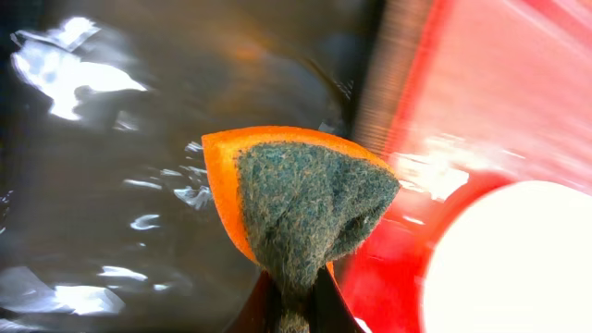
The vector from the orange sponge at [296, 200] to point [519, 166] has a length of 10.3 inches.
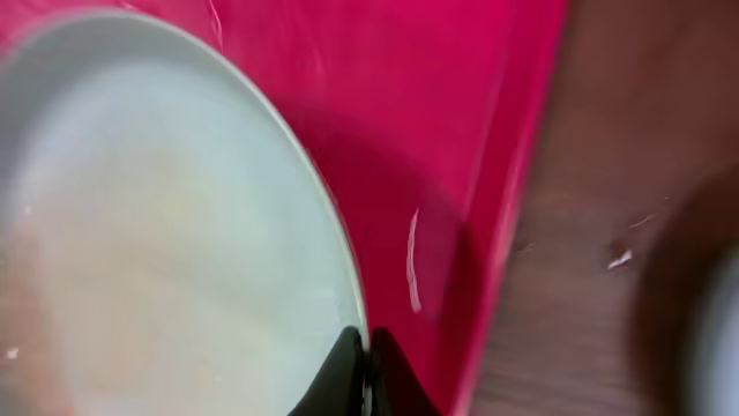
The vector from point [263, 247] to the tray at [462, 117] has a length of 3.8 inches.
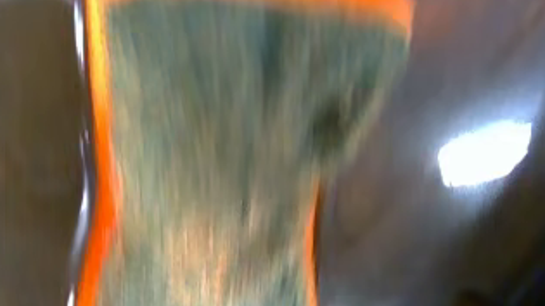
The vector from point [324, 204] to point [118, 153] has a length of 2.2 inches.
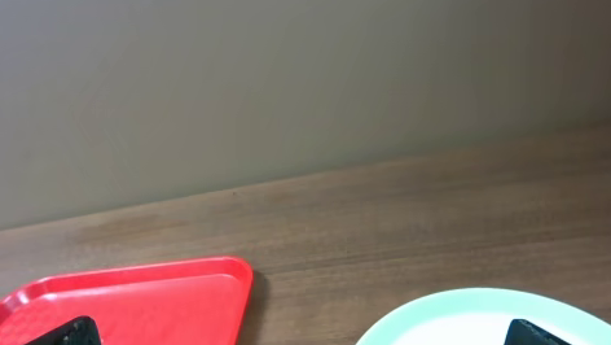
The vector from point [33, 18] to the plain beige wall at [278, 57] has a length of 13.1 inches.
